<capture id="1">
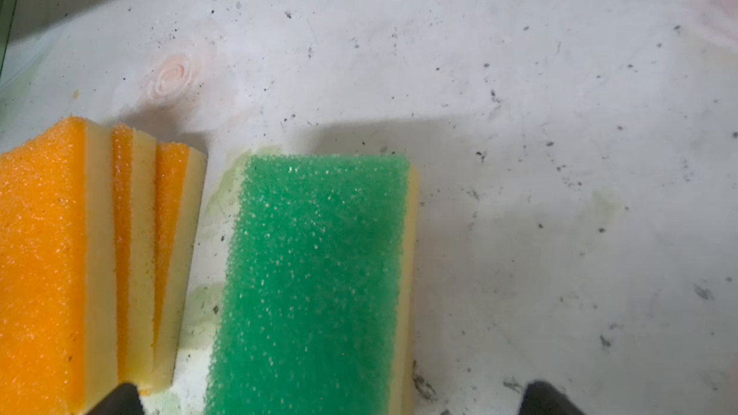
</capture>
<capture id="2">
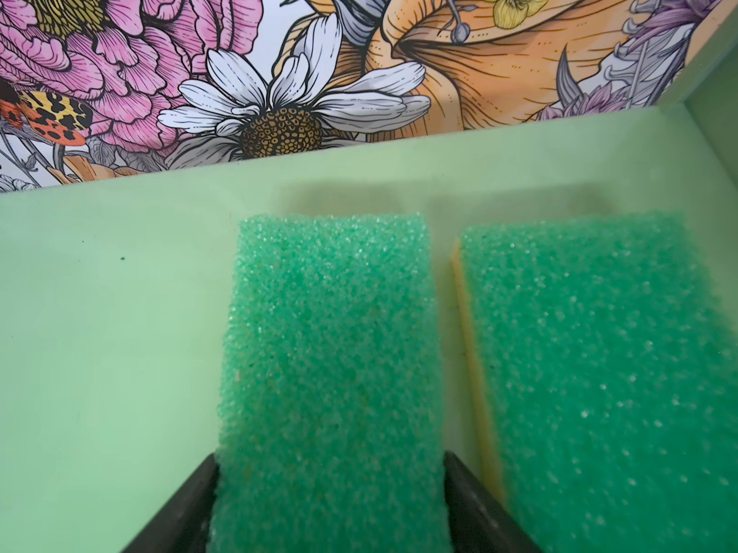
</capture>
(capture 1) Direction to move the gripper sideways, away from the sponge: right.
